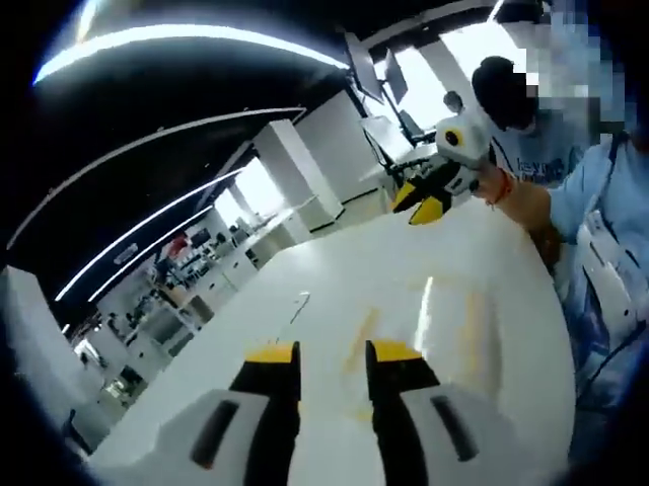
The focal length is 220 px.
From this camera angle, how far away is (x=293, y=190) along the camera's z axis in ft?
15.528

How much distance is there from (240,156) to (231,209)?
158.7cm

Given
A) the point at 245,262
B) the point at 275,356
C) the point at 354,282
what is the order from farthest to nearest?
the point at 245,262
the point at 354,282
the point at 275,356

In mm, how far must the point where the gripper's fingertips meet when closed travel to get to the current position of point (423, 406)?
84

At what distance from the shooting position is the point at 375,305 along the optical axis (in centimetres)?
41.9

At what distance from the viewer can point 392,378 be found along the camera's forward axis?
6.7cm

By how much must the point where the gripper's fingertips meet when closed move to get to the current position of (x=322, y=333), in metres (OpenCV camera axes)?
(-0.012, 0.143, 0.300)

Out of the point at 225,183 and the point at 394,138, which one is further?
the point at 225,183

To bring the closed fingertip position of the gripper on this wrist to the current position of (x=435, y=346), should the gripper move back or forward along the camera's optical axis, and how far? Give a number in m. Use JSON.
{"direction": "forward", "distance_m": 0.128}

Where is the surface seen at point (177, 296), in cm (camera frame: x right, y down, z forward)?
(-180.1, 63.9, 201.5)

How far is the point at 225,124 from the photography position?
308.3cm

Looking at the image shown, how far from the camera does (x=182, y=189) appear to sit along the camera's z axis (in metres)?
3.959

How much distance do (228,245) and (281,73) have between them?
3.587 m

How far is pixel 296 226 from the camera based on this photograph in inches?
135.68

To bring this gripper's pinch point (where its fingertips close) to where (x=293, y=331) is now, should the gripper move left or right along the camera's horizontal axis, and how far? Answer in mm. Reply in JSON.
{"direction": "left", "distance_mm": 86}

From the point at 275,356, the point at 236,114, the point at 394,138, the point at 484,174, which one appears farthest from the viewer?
the point at 236,114

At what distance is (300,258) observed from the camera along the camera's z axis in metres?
0.989

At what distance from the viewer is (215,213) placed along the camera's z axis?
558.5 cm

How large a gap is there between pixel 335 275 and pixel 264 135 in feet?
15.384

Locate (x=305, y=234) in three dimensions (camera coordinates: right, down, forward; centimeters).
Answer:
(-39.9, -13.5, 355.4)

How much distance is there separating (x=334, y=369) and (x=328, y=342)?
7.4 cm

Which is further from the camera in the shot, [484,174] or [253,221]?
[253,221]

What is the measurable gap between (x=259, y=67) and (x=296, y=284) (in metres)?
3.165

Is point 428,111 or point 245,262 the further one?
point 428,111

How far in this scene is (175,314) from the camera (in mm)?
1551

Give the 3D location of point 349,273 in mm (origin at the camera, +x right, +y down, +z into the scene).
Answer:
(56, 90, 603)

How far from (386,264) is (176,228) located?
6304 millimetres
